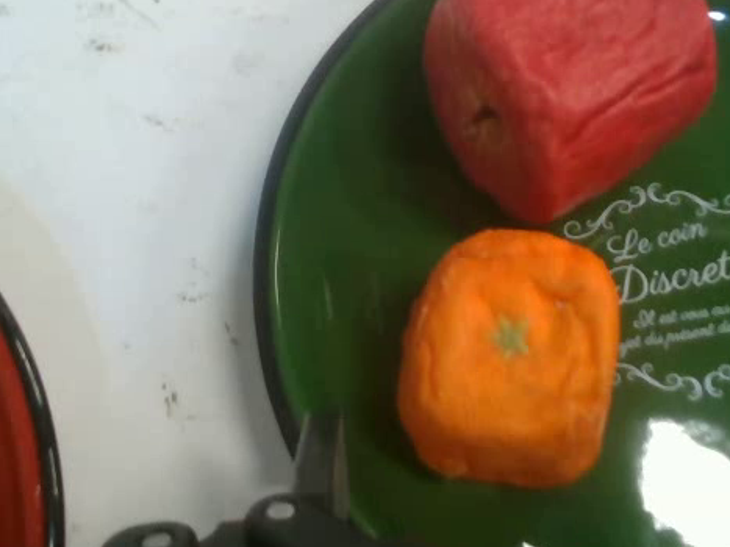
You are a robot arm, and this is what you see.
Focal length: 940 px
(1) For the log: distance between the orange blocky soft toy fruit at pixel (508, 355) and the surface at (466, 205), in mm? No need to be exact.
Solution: 72 mm.
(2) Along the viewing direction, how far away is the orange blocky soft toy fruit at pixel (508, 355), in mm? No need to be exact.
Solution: 220 mm.
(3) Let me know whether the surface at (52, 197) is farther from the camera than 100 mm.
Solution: Yes.
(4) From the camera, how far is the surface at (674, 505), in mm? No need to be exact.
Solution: 252 mm.
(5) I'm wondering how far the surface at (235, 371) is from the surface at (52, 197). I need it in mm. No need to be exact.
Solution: 79 mm.
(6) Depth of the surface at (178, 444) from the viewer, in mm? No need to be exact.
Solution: 262 mm.
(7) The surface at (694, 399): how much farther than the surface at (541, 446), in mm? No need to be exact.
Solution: 41 mm.
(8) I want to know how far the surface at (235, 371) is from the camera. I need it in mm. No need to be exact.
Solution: 268 mm.
